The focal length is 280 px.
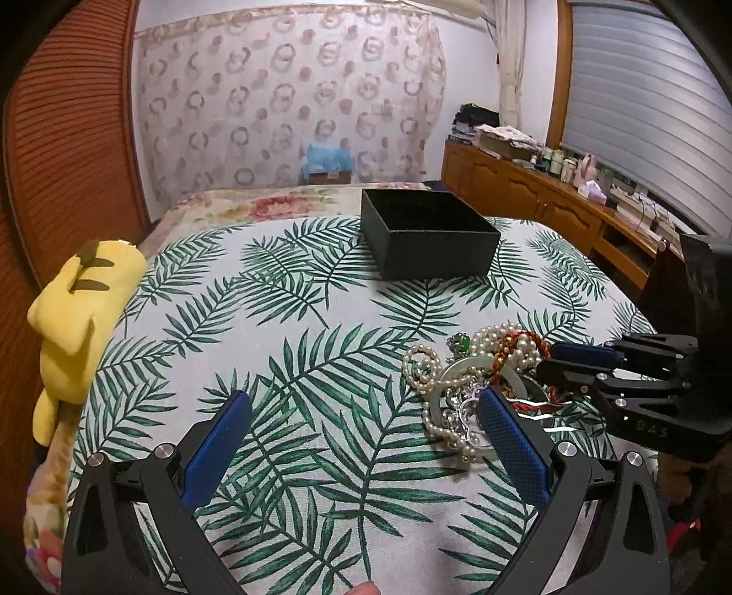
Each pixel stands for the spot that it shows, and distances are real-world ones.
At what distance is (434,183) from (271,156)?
119.2 cm

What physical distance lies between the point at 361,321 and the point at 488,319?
0.120 m

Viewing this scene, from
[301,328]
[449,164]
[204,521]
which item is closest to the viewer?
[204,521]

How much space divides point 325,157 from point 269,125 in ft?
1.622

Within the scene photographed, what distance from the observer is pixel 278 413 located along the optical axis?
17.0 centimetres

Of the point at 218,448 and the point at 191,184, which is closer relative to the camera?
the point at 218,448

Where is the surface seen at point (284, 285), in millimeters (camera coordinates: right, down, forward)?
(-80, -25, 271)

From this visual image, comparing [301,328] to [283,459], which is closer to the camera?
[283,459]

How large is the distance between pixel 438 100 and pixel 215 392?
2396 mm

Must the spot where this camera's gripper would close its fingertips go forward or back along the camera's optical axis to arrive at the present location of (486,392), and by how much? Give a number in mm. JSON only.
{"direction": "back", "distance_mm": 26}

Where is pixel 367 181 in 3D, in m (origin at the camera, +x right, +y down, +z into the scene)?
(0.018, -1.031, 2.060)

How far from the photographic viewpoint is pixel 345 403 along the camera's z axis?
180 mm

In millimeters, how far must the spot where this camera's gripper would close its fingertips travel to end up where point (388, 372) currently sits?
73

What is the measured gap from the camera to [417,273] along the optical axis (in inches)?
11.07

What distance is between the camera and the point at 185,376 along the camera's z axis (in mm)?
182

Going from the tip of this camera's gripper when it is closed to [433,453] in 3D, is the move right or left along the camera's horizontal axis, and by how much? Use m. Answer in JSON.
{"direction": "right", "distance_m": 0.042}

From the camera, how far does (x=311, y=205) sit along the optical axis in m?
1.159

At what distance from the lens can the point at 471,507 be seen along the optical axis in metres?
0.127

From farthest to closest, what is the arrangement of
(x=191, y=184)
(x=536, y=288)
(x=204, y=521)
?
(x=191, y=184) → (x=536, y=288) → (x=204, y=521)

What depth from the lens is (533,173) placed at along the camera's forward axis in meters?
1.285

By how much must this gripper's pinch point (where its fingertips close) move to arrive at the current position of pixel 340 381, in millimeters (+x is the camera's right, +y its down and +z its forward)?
(-17, 14, 63)

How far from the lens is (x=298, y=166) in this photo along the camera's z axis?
1.871 meters

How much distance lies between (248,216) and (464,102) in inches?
77.64

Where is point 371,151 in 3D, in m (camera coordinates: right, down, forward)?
(0.046, -1.233, 1.919)

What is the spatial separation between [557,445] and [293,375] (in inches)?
6.72

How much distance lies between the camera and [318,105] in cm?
160.4

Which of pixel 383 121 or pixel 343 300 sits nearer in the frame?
pixel 343 300
